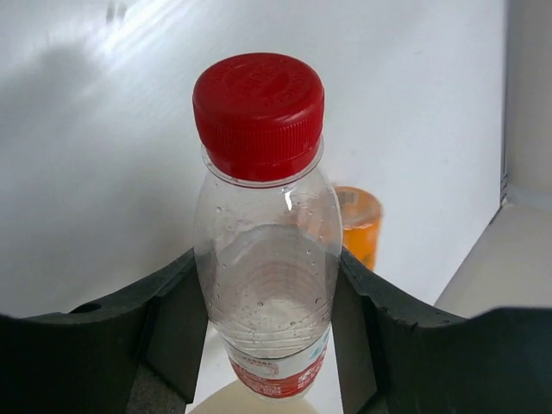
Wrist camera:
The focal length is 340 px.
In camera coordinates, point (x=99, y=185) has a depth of 18.2 cm.
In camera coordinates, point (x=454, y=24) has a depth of 35.0 cm.
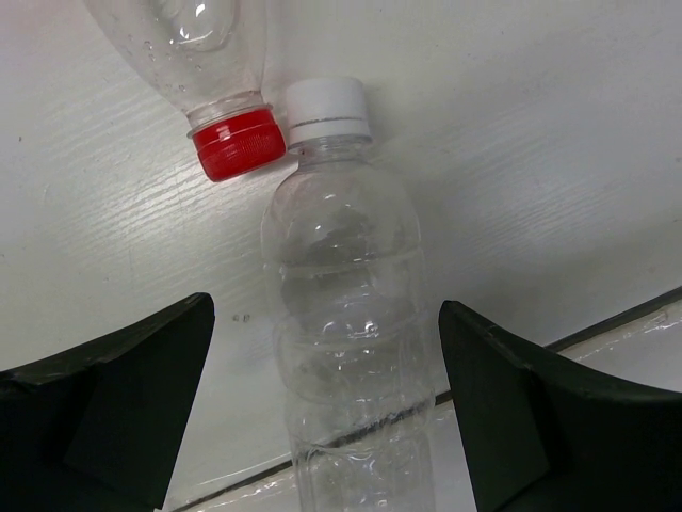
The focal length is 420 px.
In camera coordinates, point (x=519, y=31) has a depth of 17.8 cm.
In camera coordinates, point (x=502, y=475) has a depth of 9.2 cm.
